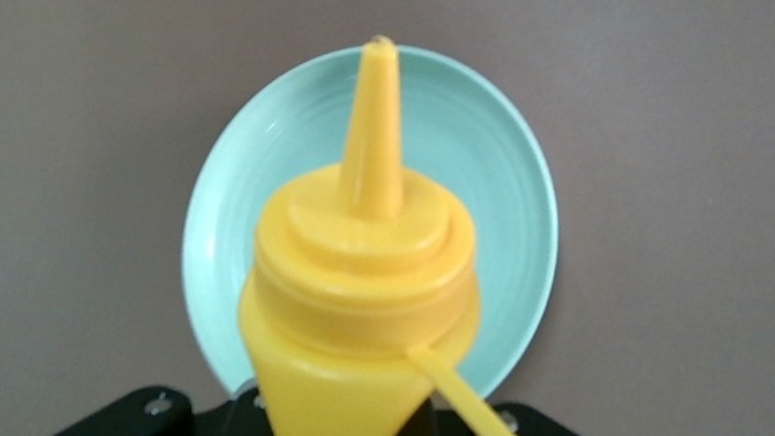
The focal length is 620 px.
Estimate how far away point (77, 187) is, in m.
0.405
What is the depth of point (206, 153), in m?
0.382
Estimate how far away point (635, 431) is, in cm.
27.1
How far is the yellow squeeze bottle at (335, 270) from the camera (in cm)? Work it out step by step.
Physical size ≈ 4.1 cm
Opposite edges: (259, 223), (466, 351)
Size in the image = sqrt((466 - 259)^2 + (351 - 223)^2) = 243 px
Depth = focal length * physical size / size in the image = 620 * 4.1 / 243 = 10.5 cm
